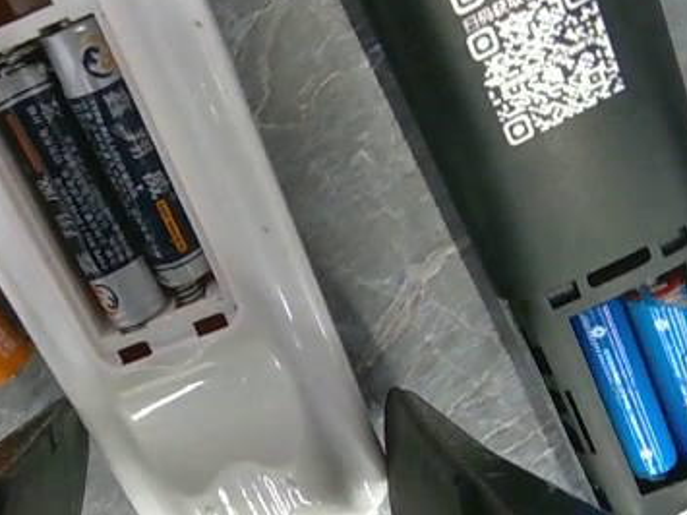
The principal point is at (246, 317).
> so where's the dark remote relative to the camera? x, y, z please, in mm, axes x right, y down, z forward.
42, -33, 115
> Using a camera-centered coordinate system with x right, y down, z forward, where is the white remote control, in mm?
-9, 9, 126
